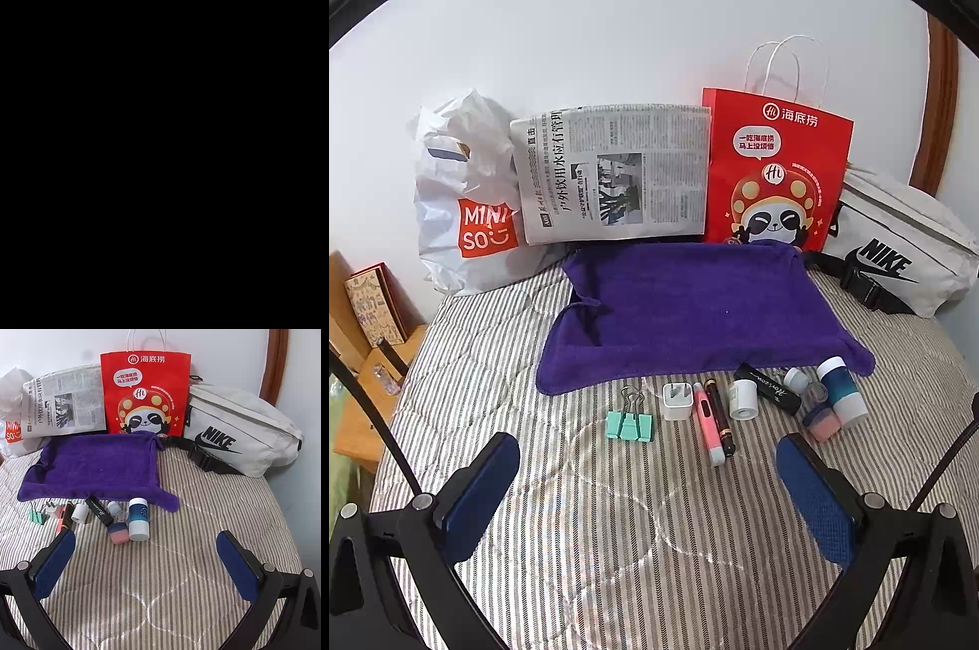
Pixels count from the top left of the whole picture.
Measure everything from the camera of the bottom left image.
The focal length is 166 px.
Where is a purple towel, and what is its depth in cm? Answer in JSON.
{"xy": [99, 467], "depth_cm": 41.7}
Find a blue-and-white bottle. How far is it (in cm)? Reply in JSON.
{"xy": [139, 518], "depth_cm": 28.4}
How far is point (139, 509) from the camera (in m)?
0.296
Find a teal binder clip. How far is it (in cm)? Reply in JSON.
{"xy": [37, 515], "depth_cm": 30.0}
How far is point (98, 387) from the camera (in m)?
0.384
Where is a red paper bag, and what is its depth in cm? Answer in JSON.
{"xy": [145, 391], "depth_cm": 39.2}
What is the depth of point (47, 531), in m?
0.293
